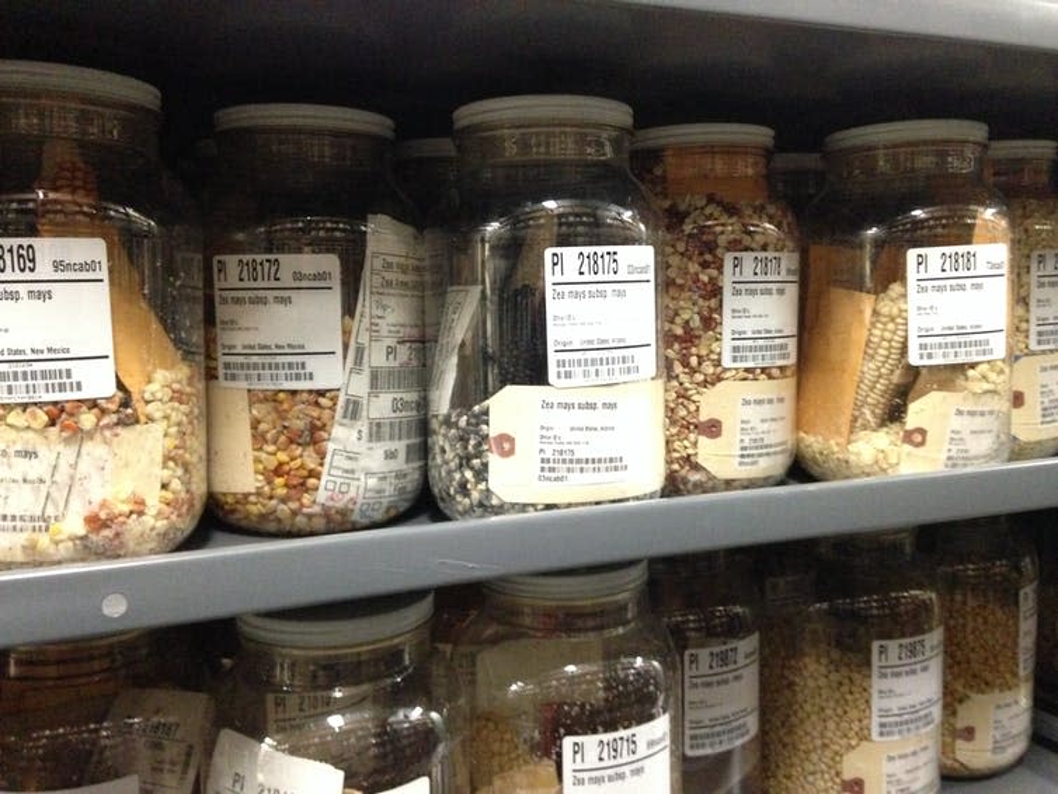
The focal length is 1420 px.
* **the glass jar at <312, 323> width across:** 123 mm
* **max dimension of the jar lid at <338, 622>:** 114 mm
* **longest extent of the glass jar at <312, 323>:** 244 mm
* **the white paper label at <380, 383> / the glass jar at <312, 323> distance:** 57 mm
